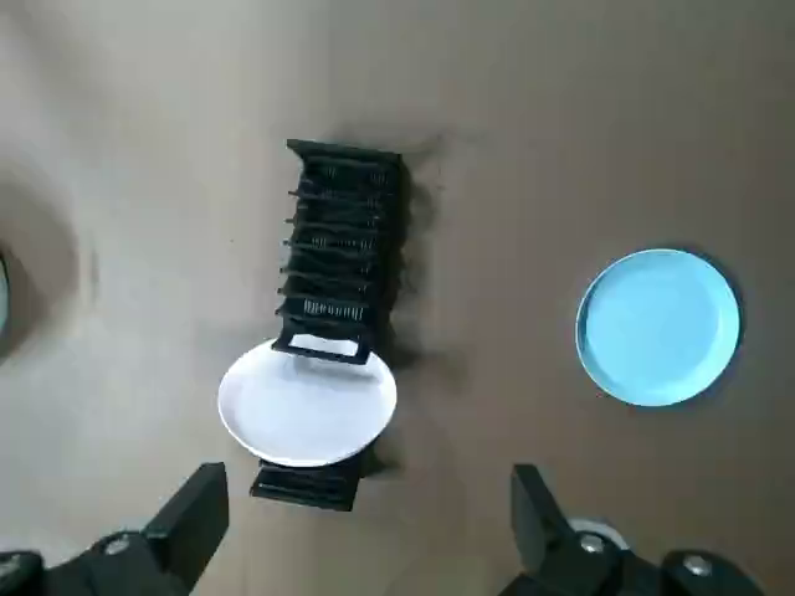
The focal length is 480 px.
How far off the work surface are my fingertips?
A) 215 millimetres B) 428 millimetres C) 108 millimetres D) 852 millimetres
B) 428 millimetres
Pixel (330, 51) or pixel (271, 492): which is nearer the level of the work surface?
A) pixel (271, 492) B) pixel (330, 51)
B) pixel (330, 51)
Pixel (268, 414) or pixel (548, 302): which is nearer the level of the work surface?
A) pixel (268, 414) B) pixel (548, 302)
B) pixel (548, 302)
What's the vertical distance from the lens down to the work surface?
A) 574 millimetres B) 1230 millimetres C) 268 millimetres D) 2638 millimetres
A) 574 millimetres
